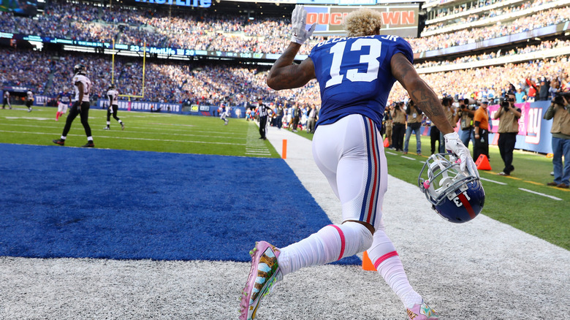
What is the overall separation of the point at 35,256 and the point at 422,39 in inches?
2234

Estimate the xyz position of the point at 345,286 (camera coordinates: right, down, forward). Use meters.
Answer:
(0.40, 0.83, 2.65)

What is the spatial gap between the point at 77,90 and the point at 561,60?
32.6m

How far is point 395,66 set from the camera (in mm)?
2158

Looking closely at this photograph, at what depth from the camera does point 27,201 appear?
14.5 ft

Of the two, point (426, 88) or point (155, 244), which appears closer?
point (426, 88)

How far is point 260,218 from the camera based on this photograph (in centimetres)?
427

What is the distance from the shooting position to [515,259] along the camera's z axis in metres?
3.34

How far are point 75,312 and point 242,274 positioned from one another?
1041mm

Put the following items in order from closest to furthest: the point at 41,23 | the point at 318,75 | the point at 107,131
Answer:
the point at 318,75 < the point at 107,131 < the point at 41,23

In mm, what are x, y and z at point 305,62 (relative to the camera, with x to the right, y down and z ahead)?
(132, -618, 2537)

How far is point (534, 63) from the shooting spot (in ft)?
111

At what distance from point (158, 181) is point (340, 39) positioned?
447 cm

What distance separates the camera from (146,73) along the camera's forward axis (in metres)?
53.4

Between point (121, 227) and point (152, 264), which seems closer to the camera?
point (152, 264)

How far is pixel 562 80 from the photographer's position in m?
20.9

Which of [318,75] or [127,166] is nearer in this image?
[318,75]

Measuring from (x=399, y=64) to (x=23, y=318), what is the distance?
2.30 metres

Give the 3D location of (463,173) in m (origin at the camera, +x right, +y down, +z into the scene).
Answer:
(0.92, 0.07, 2.07)

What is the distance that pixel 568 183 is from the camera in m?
8.05

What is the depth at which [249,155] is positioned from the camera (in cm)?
1070

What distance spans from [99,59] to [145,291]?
57807 millimetres

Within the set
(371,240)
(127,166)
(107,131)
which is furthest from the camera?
(107,131)
